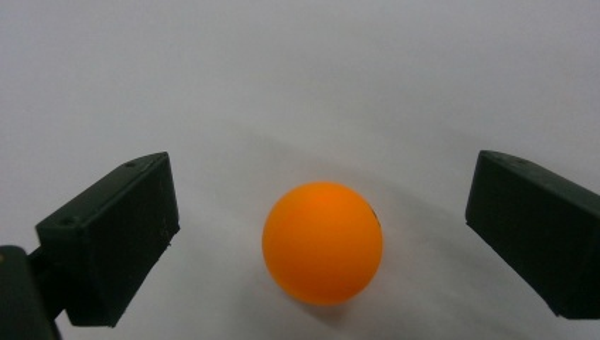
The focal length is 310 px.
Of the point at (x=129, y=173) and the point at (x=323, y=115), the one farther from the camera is the point at (x=323, y=115).
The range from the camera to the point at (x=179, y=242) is 13.6cm.
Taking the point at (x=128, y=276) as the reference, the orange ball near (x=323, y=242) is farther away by 2.5cm.
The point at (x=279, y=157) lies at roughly 14.1cm from the camera.
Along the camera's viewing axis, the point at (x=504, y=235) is 7.8cm out.
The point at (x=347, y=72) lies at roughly 15.0cm from the camera.
